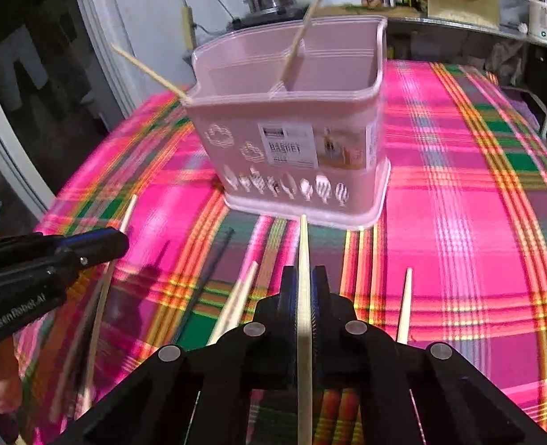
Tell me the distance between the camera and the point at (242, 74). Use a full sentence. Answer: The point at (242, 74) lies at roughly 0.194 m from the camera.
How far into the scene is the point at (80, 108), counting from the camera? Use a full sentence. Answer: The distance between the lens and the point at (80, 108) is 2.182 m.
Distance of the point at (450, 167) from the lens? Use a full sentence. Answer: As far as I can tell, the point at (450, 167) is 0.221 m from the camera.
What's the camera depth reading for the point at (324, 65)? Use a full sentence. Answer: The point at (324, 65) sits 0.163 m from the camera.
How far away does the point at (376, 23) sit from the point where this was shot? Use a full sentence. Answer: In this image, the depth of the point at (376, 23) is roughly 0.157 m.
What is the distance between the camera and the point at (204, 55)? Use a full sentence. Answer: Measured from the camera, the point at (204, 55) is 0.196 m away.
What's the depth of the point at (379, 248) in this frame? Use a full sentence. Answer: In camera coordinates, the point at (379, 248) has a depth of 0.189 m.
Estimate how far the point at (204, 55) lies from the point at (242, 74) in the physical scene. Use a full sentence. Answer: The Euclidean distance from the point at (242, 74) to the point at (204, 55) measures 0.042 m.
